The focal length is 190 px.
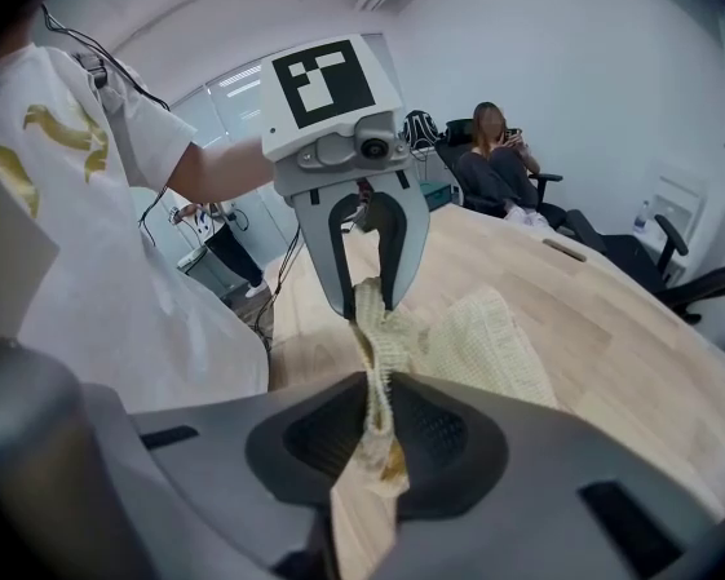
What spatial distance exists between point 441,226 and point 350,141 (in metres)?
0.51

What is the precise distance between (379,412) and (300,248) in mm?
739

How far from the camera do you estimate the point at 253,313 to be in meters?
2.03

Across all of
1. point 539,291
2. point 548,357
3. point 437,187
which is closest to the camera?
point 548,357

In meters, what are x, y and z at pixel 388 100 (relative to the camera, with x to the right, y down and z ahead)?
(0.014, -0.119, 0.090)

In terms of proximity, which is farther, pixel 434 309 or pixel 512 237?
pixel 512 237

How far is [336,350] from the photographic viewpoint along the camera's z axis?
0.36 metres

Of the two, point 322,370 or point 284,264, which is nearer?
point 322,370

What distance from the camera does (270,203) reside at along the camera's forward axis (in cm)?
215.8

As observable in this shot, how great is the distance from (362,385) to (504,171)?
1.08 metres

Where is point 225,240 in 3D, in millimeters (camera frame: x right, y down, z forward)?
(-1387, -473, 1727)

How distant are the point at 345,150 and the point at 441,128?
250.8cm

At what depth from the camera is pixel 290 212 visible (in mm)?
2293

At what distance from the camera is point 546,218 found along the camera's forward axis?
753mm

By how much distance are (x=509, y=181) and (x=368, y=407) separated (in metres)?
1.07

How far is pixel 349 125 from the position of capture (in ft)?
0.32

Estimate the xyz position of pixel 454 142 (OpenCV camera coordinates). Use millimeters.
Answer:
(602, -985, 1011)

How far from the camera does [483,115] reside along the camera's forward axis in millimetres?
788

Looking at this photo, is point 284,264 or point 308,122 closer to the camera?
point 308,122

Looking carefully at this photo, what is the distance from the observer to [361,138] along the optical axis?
101 mm

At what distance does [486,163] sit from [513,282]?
80.7 centimetres

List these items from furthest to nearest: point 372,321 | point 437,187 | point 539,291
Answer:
point 437,187 → point 539,291 → point 372,321

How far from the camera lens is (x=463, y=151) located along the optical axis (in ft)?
3.34
